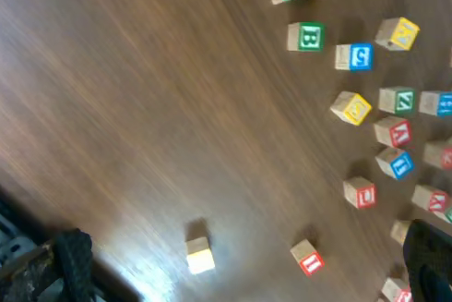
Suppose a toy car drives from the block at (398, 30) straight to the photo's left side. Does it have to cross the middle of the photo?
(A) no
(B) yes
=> B
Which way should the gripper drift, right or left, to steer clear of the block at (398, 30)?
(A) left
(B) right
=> A
